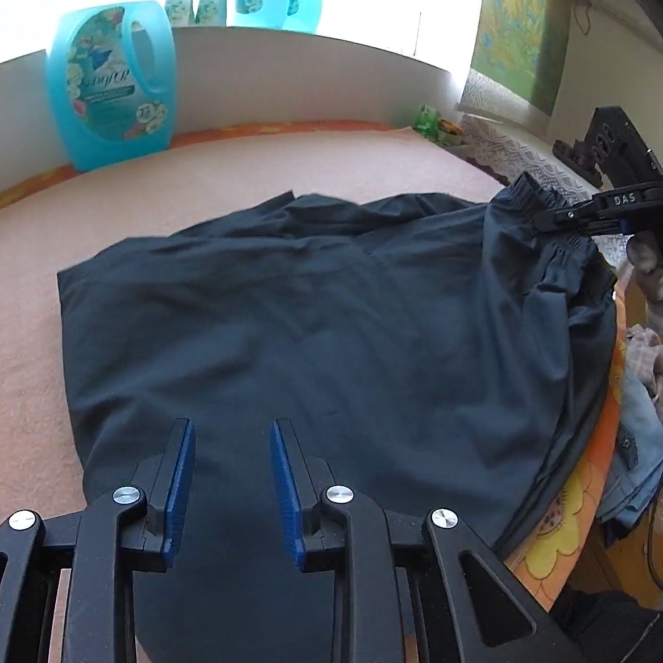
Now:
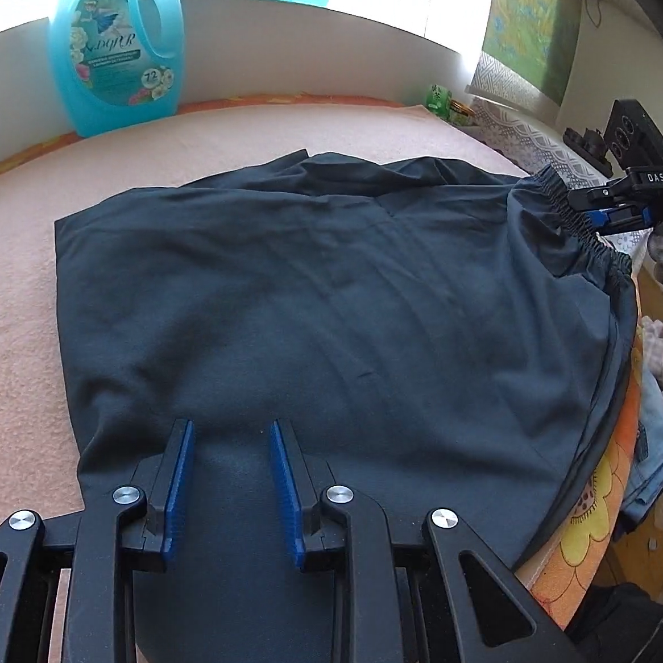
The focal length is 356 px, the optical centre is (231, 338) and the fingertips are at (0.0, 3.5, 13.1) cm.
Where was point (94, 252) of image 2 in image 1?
[92, 304]
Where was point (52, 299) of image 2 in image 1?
[59, 342]
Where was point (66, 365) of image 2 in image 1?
[71, 408]
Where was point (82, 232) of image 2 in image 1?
[81, 285]
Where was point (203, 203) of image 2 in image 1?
[190, 256]
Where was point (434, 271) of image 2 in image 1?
[402, 311]
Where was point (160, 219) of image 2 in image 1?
[150, 272]
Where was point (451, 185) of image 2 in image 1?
[430, 216]
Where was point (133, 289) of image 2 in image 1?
[127, 338]
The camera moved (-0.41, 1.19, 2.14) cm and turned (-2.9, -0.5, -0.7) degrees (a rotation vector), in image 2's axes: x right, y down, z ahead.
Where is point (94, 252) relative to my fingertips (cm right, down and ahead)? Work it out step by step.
Same point in image 1: (92, 304)
Lens distortion: too large to triangulate
Estimated depth: about 16.6 cm
Right of the camera: about -6.9 cm
Down from the camera: about -4.3 cm
Offset = (right, down, depth) - fingertips = (-6.9, -4.3, 16.6) - (0.0, 3.5, 13.1) = (-6.9, -7.8, 3.5) cm
Between the fingers? no
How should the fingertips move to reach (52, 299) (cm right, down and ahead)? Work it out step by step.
Same point in image 1: (59, 342)
Lens distortion: too large to triangulate
Estimated depth: about 17.1 cm
Right of the camera: about -9.5 cm
Down from the camera: about -2.0 cm
Offset = (right, down, depth) - fingertips = (-9.5, -2.0, 17.1) - (0.0, 3.5, 13.1) = (-9.5, -5.5, 4.0) cm
Between the fingers? no
